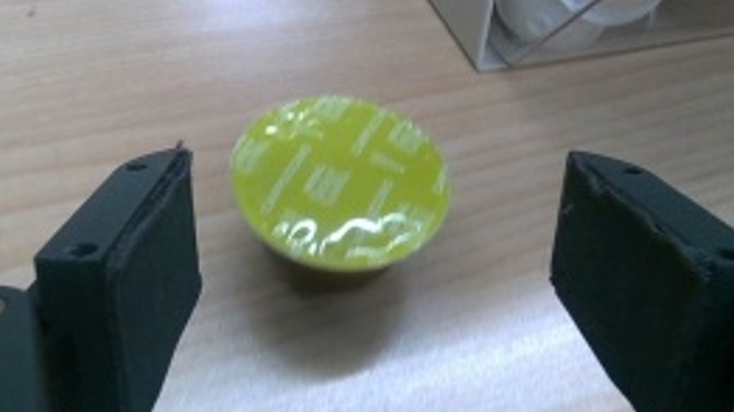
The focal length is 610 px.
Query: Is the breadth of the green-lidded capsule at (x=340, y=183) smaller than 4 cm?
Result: No
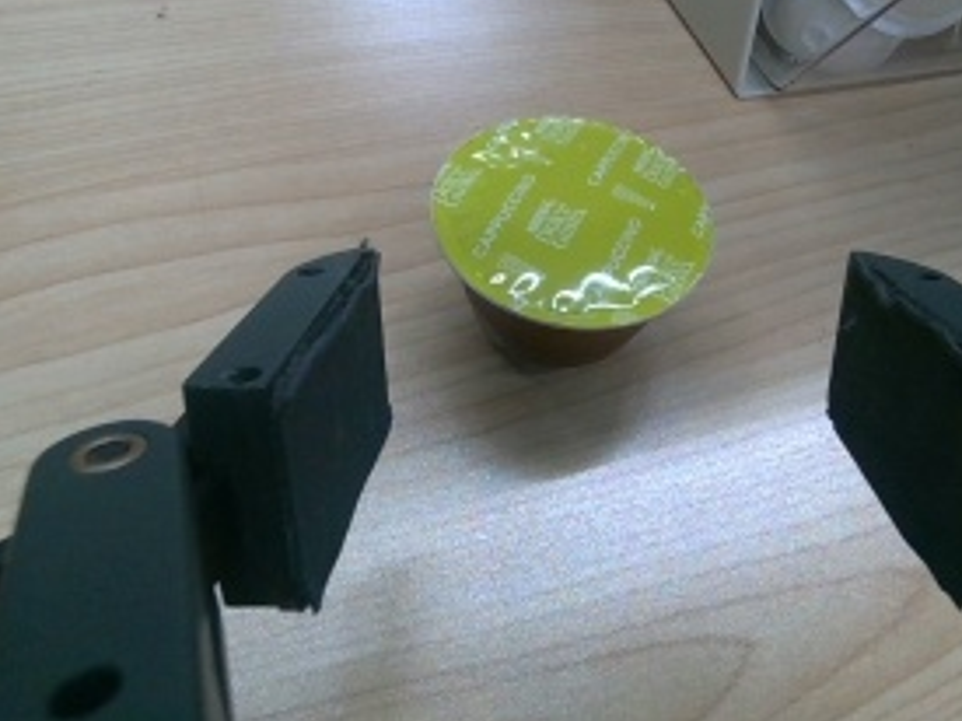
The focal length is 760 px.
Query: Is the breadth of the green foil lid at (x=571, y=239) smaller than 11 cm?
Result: Yes
